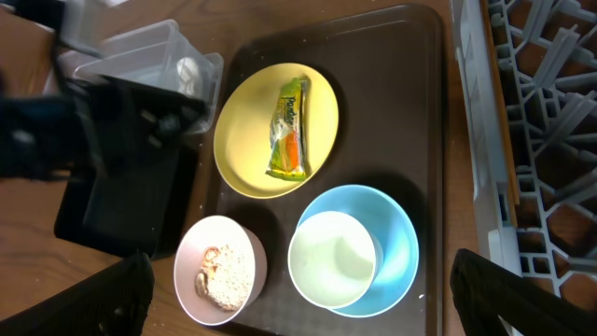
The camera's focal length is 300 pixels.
- side shift to align with the blue bowl near x=355, y=200: Right by 6.1 cm.
- left or right from the fingertips to the yellow plate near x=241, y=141: Left.
- the white bowl near x=216, y=231 approach depth from the jaw tips: 23.8 cm.
- the white bowl near x=216, y=231 lateral displacement from the gripper axis: Left by 10.0 cm.
- jaw alignment to the brown tray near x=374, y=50: Right by 9.6 cm, up by 4.6 cm.
- forward gap from the fingertips along the gripper's axis to the brown tray: 32.9 cm.
